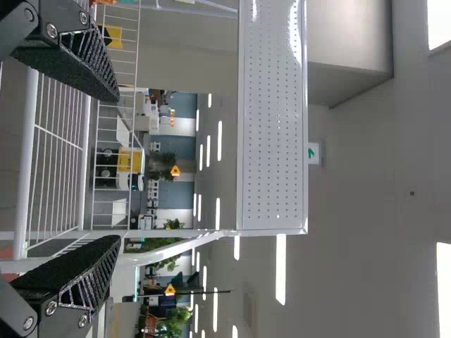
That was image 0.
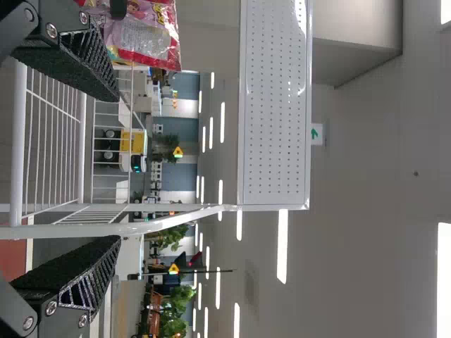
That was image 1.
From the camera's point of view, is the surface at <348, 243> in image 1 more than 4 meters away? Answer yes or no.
no
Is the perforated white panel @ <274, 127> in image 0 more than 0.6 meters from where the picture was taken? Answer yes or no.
yes
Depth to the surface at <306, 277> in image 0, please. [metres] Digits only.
3.14
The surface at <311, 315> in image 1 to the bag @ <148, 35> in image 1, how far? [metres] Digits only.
3.38
